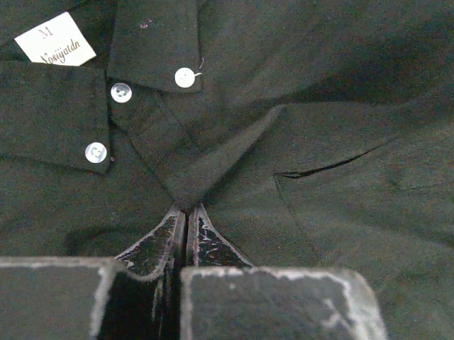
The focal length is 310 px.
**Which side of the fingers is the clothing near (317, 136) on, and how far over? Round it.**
About 7 centimetres right.

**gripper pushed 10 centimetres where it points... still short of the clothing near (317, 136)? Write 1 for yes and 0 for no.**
0

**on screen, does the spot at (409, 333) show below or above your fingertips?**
The spot at (409, 333) appears below the fingertips in the image.

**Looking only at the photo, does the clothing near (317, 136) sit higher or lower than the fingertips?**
The clothing near (317, 136) is higher in the photo.

